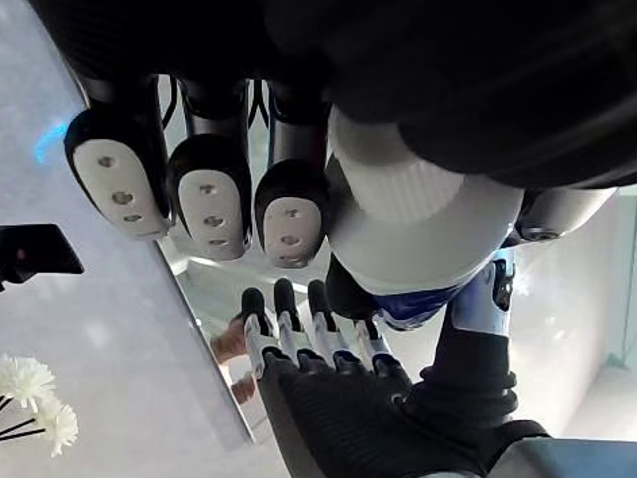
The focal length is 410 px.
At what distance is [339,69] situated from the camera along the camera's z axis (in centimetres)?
6.4

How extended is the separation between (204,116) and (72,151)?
2.8cm

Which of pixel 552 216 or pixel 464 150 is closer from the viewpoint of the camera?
pixel 464 150

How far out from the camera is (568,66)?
2.00 inches

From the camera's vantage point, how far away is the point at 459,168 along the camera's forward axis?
2.73 inches

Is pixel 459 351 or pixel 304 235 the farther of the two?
pixel 459 351

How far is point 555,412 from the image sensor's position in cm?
135.1

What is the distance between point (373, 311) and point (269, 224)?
0.083m

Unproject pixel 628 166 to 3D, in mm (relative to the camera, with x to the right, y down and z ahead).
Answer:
(46, -11, 63)

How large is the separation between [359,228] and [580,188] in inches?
1.81

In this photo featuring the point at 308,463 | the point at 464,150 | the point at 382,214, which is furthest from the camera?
the point at 308,463

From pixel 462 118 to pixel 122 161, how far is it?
6.5 centimetres

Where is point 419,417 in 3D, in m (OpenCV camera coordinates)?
(0.053, 0.094, 0.210)

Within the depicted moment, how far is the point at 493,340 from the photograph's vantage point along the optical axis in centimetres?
22.9

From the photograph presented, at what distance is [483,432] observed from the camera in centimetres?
19.7

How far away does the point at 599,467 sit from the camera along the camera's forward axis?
4.39 inches

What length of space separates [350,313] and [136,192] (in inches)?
4.06

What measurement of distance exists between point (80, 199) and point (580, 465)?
0.427 m

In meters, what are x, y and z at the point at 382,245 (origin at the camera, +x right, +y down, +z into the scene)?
(0.016, 0.002, 0.102)

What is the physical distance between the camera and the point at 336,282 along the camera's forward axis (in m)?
0.166

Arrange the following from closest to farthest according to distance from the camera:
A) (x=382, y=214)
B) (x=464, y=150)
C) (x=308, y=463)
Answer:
(x=464, y=150) < (x=382, y=214) < (x=308, y=463)

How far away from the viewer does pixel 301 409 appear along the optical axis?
0.209m

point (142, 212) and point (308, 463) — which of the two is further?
point (308, 463)
